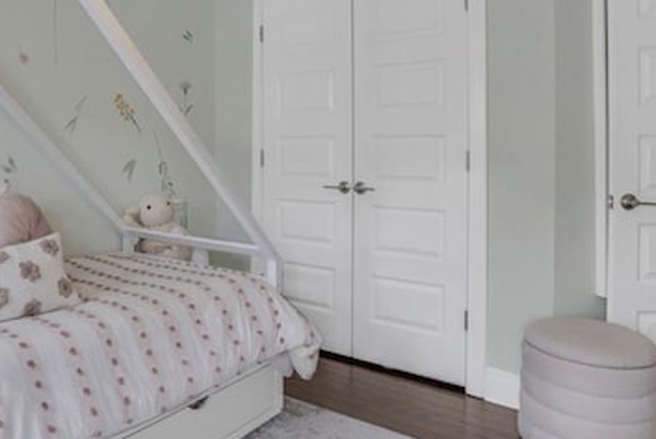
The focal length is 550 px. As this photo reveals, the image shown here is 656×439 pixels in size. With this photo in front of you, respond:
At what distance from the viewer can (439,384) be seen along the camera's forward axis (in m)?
2.83

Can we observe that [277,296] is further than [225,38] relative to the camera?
No

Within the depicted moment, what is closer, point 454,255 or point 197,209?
point 454,255

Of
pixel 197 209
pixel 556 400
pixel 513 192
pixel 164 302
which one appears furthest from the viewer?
pixel 197 209

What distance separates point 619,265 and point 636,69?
79 cm

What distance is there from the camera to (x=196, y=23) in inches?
125

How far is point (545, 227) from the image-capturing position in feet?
8.17

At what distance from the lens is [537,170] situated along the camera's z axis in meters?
2.48

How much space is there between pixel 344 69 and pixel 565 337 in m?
1.61

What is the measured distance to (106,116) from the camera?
2655mm

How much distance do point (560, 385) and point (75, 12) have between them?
2581 millimetres

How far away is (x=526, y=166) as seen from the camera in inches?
98.4

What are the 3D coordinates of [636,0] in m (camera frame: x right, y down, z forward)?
(1.24, -0.90, 2.32)

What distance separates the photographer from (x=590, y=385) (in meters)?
2.07

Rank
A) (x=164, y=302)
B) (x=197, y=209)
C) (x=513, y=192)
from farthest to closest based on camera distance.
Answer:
1. (x=197, y=209)
2. (x=513, y=192)
3. (x=164, y=302)

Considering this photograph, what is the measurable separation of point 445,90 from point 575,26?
0.59m

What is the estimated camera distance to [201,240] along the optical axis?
246cm

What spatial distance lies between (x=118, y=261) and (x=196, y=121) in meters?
1.18

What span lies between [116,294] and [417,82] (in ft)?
5.70

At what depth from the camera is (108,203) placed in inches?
106

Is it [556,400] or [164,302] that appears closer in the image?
[164,302]

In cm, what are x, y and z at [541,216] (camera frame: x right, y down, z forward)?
(90, -3, 249)

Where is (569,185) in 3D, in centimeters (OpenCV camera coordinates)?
(101, -16, 248)
